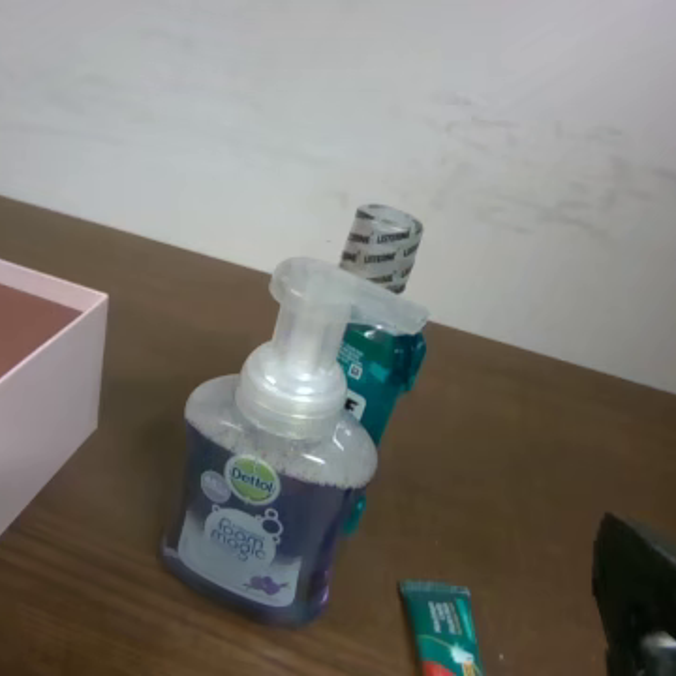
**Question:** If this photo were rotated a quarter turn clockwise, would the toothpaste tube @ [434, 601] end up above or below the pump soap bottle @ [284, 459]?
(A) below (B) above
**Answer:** A

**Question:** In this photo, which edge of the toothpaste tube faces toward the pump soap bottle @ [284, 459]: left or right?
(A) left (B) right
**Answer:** A

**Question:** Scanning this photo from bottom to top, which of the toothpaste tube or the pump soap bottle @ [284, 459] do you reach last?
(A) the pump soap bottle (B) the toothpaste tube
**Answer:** A

